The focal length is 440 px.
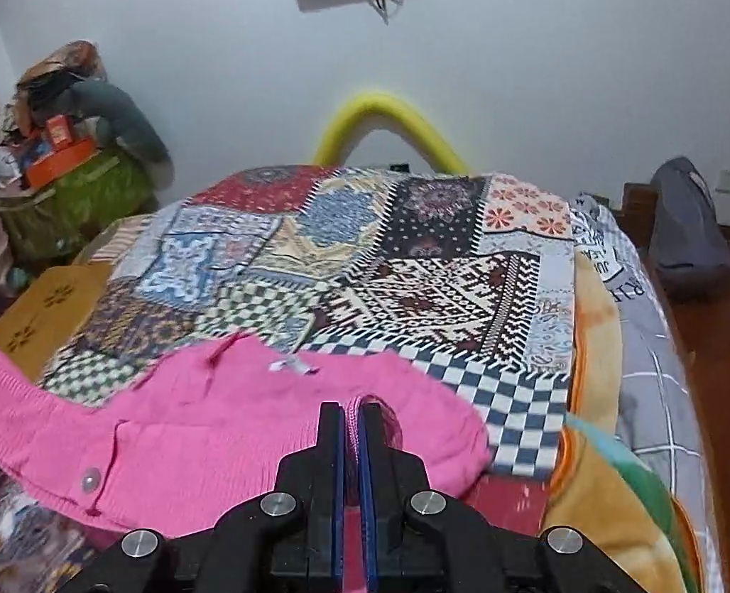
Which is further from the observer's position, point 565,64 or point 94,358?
point 565,64

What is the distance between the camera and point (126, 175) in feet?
5.037

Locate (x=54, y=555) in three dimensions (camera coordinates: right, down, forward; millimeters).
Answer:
(-265, 221, 258)

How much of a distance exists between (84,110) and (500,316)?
1625 mm

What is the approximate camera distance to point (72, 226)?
1340 millimetres

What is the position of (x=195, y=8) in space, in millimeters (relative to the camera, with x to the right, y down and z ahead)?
(-571, -1012, 1206)

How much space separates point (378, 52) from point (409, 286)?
3.358ft

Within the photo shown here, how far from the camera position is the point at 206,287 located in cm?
64.6

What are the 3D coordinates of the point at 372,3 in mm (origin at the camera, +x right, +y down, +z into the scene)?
(34, -890, 1124)

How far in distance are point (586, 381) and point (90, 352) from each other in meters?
0.662

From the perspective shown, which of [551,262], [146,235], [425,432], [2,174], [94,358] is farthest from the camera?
[2,174]

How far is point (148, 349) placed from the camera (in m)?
0.586

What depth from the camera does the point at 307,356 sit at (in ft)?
1.306

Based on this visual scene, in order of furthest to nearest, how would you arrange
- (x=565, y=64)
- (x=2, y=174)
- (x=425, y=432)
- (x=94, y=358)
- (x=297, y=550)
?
(x=2, y=174), (x=565, y=64), (x=94, y=358), (x=425, y=432), (x=297, y=550)

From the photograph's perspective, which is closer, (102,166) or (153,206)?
(102,166)

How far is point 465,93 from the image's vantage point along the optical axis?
49.11 inches

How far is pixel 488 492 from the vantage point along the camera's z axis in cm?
26.3

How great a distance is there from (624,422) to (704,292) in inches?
40.87

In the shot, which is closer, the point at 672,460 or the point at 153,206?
the point at 672,460

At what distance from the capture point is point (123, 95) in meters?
1.349

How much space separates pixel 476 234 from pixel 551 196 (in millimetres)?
184

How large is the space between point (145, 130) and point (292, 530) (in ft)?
5.756

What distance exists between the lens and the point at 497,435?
0.299m
